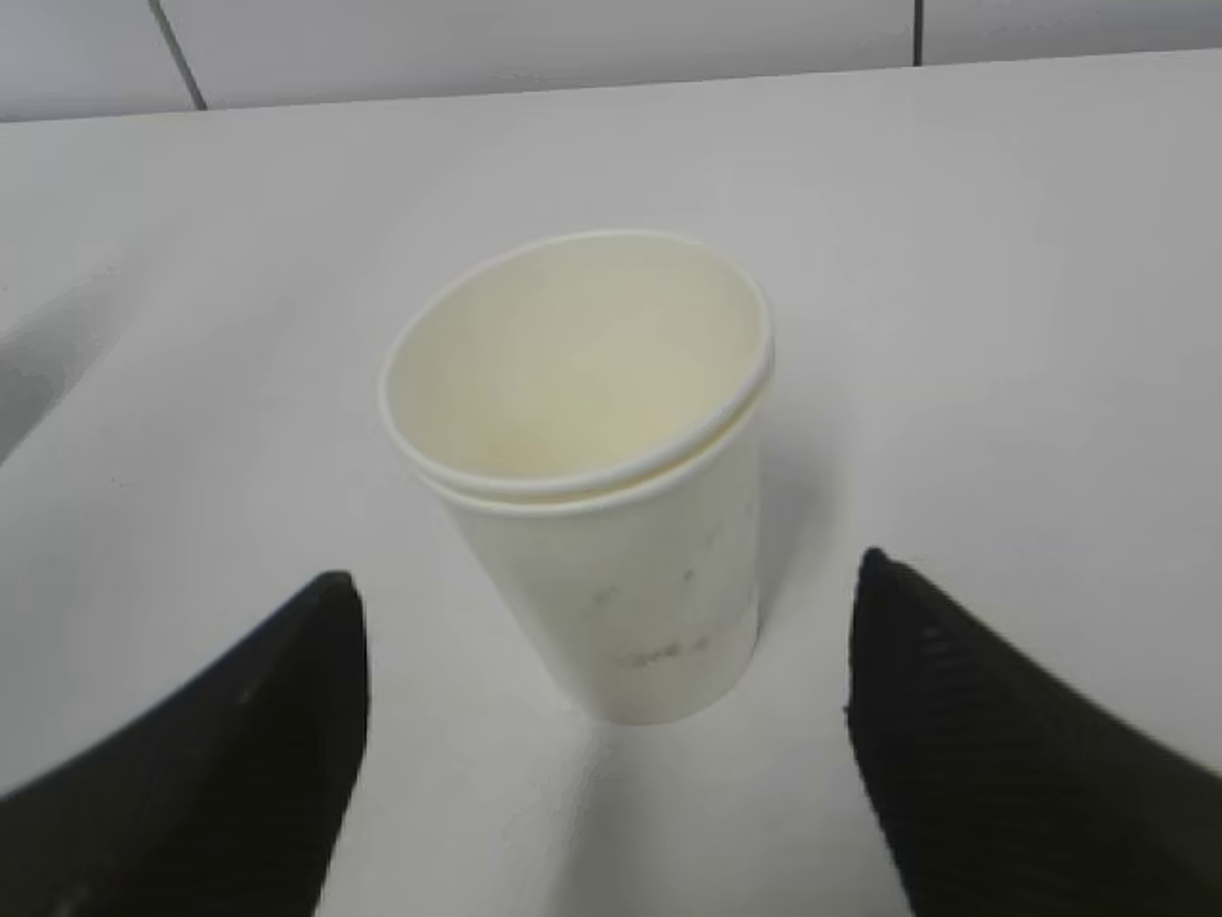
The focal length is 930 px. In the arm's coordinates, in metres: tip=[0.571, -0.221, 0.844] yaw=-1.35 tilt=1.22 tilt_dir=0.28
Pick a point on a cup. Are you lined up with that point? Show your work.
Cup: pixel (575, 392)
Where the gripper would land if it went straight down: (672, 861)
Gap right in the picture ≈ -0.010 m
Gap up in the picture ≈ 0.078 m
Picture right, in the arm's axes = (cos(yaw), sin(yaw)) = (cos(-1.35), sin(-1.35)) = (0.219, -0.976)
Picture up, in the arm's axes = (-sin(yaw), cos(yaw)) = (0.976, 0.219)
Move = gap right * picture right + gap up * picture up = -0.010 * (0.219, -0.976) + 0.078 * (0.976, 0.219) = (0.074, 0.027) m
New position = tip + move = (0.571, -0.221) + (0.074, 0.027) = (0.645, -0.194) m
Length of the move = sqrt(0.074^2 + 0.027^2) = 0.079 m
Lined up (within 0.02 m)? 0.079 >= 0.02, so no
